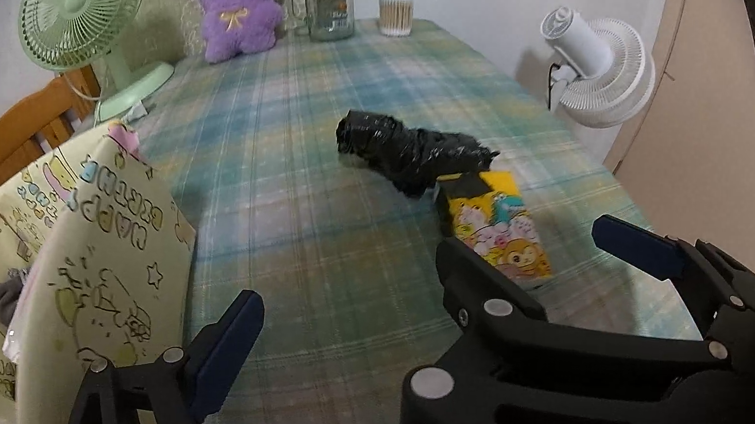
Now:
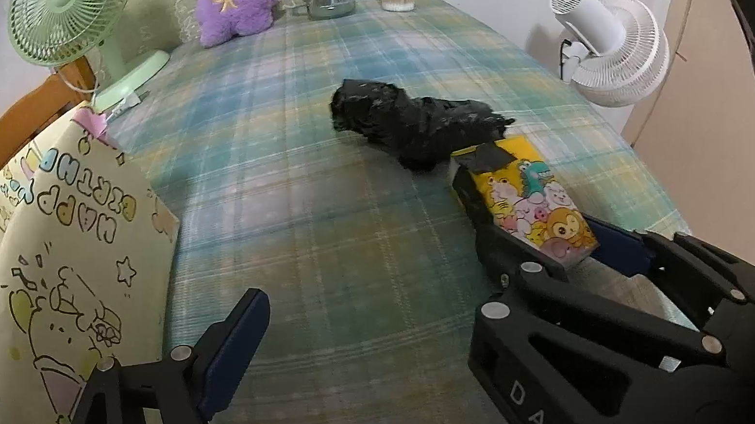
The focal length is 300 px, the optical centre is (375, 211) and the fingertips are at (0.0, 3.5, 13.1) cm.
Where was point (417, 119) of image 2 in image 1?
[411, 149]
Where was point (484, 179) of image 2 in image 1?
[457, 203]
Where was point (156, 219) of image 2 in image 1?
[178, 229]
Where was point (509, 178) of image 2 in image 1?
[481, 206]
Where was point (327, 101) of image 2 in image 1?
[330, 126]
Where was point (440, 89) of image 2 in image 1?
[432, 117]
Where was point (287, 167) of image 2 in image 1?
[295, 186]
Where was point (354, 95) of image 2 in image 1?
[358, 126]
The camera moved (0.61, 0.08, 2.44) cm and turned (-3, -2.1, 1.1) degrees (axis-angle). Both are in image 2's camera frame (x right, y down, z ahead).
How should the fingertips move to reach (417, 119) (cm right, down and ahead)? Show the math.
Match in image 1: (411, 149)
Lens distortion: too large to triangulate
Depth by eye ≈ 15.7 cm
Right of the camera ≈ 2.3 cm
Down from the camera ≈ -5.0 cm
From the fingertips = (right, down, depth) - fingertips = (2.3, -5.0, 15.7) - (0.0, 3.5, 13.1) = (2.3, -8.5, 2.6) cm
Would the fingertips close on that exact spot? no
